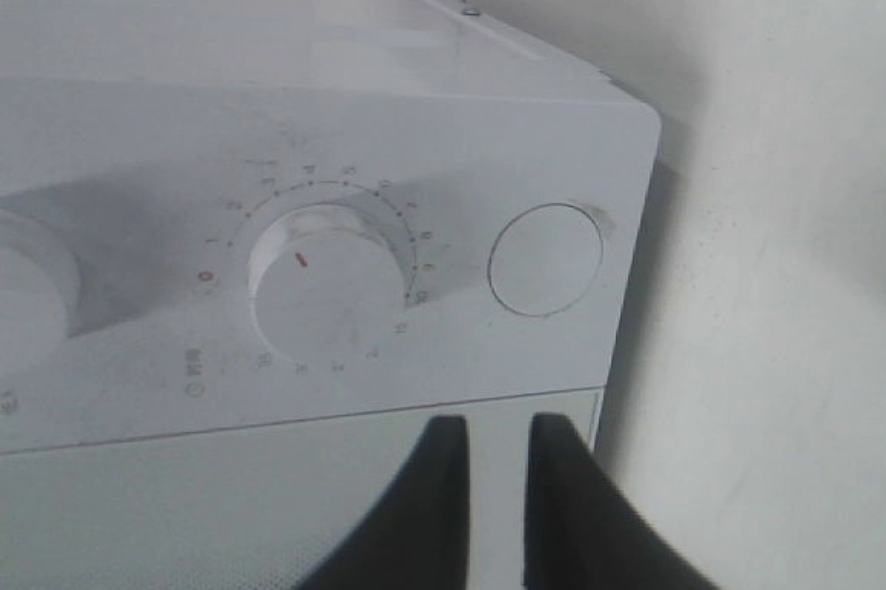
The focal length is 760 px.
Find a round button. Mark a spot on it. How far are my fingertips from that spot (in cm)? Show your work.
Where the fingertips would meet: at (493, 472), depth ≈ 12.0 cm
Round button: at (547, 255), depth ≈ 21.9 cm
Forward = object depth - fingertip depth = 21.9 - 12.0 = 9.9 cm
Right of the fingertips ≈ 1.6 cm
Down from the fingertips ≈ -3.6 cm
Distance = √(forward² + right² + down²) = √(9.9² + 1.6² + (-3.6)²) = 10.7 cm
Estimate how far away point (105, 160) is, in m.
0.17
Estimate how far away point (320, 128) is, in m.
0.18
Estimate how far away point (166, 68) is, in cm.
17.6
